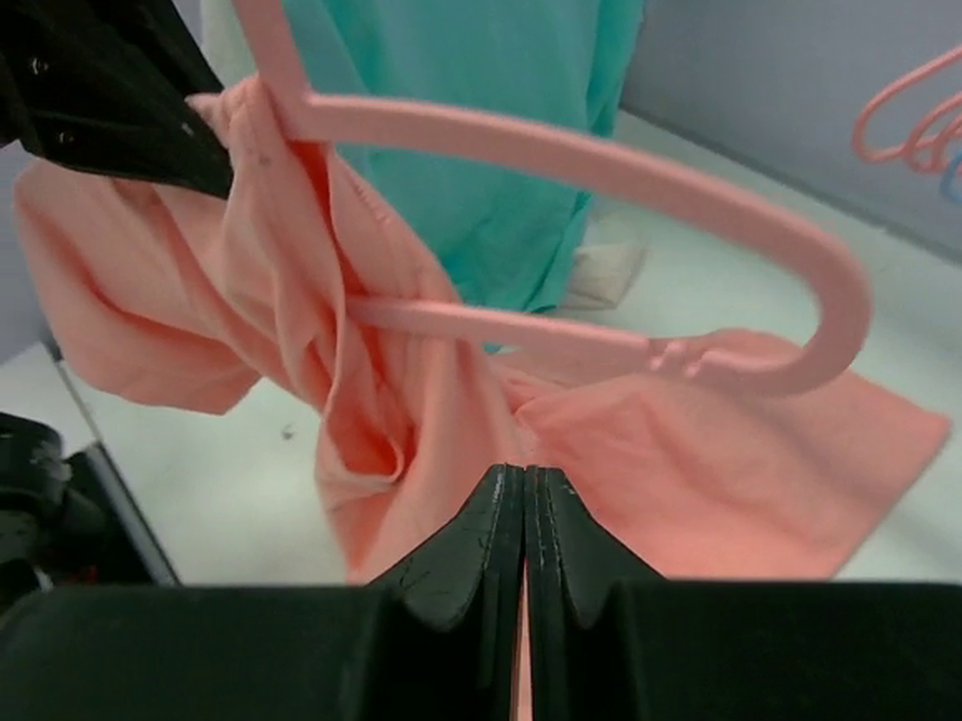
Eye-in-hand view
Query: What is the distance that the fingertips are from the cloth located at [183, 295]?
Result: 25.2 centimeters
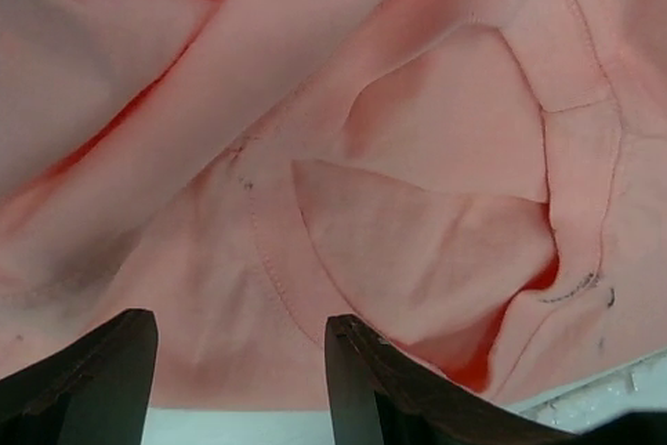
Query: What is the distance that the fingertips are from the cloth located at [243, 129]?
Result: 5.2 centimeters
